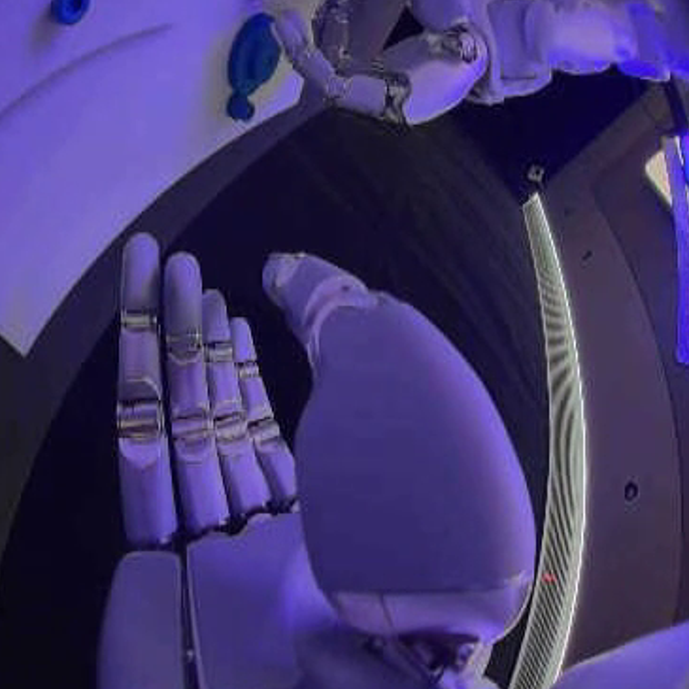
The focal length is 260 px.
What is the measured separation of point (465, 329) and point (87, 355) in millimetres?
1320

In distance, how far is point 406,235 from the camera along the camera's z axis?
116.3 centimetres

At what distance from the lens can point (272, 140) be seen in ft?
1.093

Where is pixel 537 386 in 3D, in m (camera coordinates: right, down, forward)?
(1.337, 0.208, 1.482)

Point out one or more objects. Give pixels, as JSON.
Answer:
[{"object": "dark bench", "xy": [82, 335]}, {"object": "white task board", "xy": [40, 136]}]

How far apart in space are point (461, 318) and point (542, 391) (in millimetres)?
985

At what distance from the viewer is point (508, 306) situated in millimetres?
1515

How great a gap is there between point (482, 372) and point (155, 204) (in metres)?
1.267

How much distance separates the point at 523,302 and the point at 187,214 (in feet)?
6.993

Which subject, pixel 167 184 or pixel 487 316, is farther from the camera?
pixel 487 316

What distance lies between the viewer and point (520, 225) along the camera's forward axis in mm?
2242

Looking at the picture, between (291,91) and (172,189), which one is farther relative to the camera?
(291,91)

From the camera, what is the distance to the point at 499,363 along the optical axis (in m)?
1.268

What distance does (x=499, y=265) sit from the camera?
161.8 centimetres

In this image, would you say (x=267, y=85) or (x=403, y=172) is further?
(x=403, y=172)

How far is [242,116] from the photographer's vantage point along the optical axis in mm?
185

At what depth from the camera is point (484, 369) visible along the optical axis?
1179 millimetres

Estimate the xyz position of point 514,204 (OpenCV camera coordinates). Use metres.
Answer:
(1.912, -1.250, 2.366)
